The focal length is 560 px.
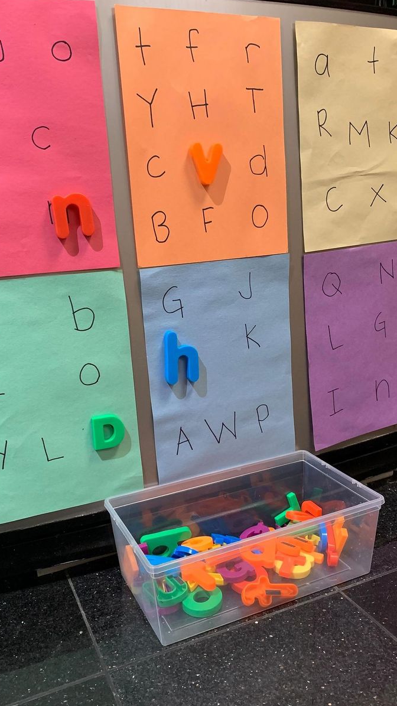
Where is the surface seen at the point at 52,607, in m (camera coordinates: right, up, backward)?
(-0.15, -0.26, -0.57)

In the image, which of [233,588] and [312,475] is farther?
[312,475]

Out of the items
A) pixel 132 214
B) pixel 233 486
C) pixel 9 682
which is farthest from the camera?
pixel 233 486

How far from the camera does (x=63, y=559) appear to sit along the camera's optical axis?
60 cm

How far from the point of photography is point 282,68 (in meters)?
0.61

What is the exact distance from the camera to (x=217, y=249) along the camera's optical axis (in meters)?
0.60

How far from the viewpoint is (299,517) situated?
0.65 metres

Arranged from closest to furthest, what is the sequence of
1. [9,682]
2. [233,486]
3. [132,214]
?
[9,682]
[132,214]
[233,486]

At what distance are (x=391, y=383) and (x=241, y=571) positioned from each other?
1.15 feet

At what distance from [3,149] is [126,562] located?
42 centimetres

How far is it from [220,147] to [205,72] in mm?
73

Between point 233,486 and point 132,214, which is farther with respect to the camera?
point 233,486

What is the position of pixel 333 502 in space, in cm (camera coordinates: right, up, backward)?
(16, -18, -67)

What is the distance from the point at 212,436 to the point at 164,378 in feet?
0.31

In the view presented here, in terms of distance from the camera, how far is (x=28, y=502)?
1.87ft

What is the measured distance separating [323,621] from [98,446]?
0.92 feet

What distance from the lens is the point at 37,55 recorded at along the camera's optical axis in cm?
50

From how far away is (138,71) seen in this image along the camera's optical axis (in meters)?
0.54

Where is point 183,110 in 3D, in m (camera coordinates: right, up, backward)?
(-0.02, 0.24, -0.56)

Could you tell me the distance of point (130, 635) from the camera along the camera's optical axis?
0.53m

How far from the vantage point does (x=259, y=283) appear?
639 mm

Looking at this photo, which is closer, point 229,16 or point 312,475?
point 229,16

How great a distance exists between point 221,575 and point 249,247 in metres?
0.35
